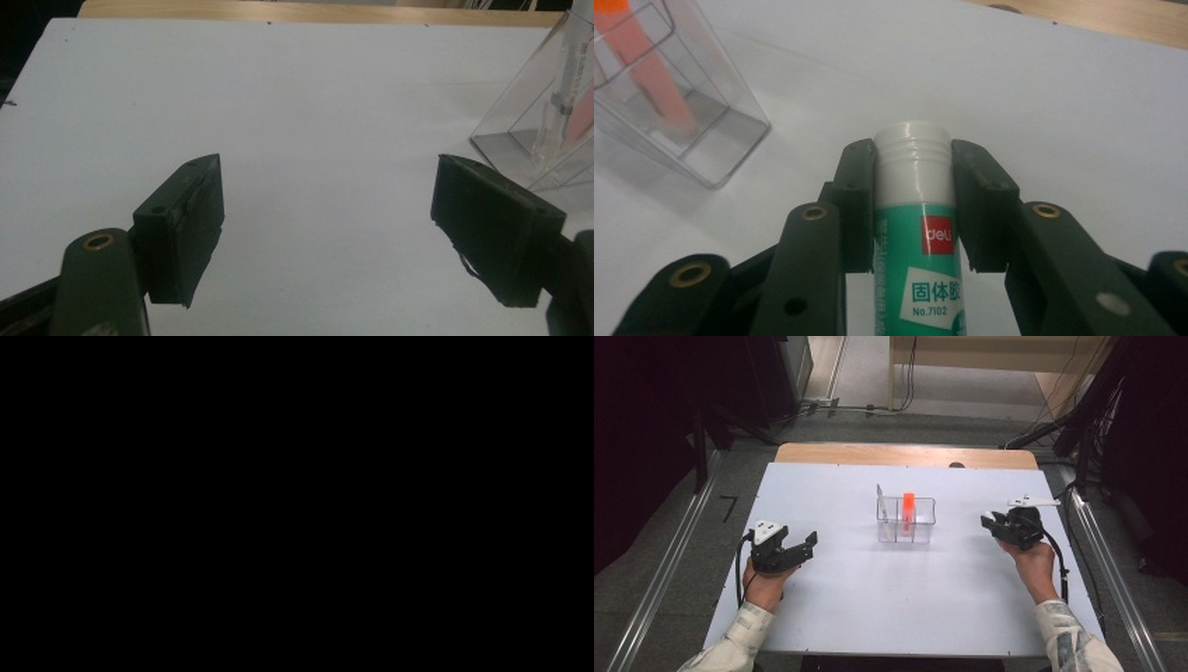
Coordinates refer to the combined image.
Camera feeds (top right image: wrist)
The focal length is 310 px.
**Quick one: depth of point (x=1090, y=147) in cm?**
Roughly 19.0cm

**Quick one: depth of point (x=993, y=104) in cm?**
Roughly 21.4cm

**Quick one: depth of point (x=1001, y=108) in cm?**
Roughly 21.1cm

